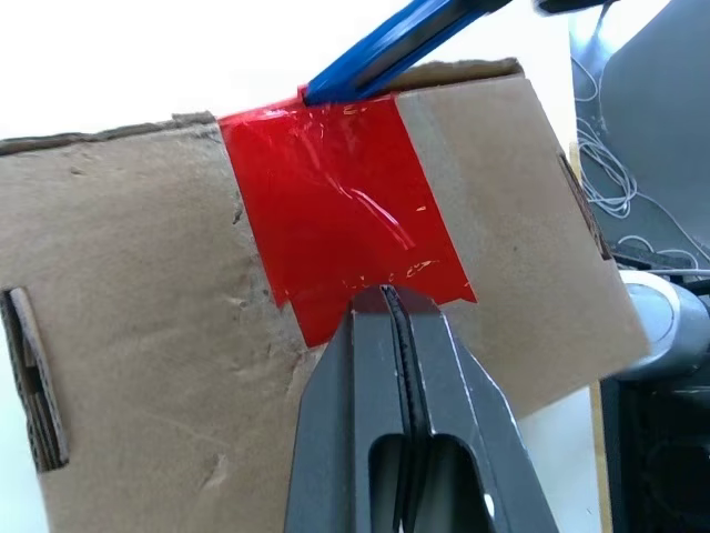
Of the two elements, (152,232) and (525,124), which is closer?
(152,232)

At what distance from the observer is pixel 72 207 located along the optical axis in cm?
9.8

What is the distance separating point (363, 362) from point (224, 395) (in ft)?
0.139

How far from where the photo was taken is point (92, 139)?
10.5cm

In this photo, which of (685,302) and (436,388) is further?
(685,302)

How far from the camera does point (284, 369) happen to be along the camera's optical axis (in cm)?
9.9

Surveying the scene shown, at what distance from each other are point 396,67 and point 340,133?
23 millimetres

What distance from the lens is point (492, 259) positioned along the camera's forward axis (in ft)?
0.415

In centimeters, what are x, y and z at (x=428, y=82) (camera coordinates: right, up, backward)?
(2.4, 6.0, -14.0)

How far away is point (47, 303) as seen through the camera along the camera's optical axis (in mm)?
91

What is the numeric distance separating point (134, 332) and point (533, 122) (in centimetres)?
13.5

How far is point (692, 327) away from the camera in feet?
1.018

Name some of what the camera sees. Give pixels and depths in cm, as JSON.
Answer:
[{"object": "red tape", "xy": [334, 222], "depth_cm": 11.5}, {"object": "box", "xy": [145, 301], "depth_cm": 9.8}]

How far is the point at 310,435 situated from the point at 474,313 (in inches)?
2.79

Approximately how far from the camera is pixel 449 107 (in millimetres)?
137

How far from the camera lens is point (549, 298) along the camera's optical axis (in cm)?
12.8

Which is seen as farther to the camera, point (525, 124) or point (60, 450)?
point (525, 124)

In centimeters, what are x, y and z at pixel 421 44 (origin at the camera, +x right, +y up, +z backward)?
(1.7, 5.8, -11.2)
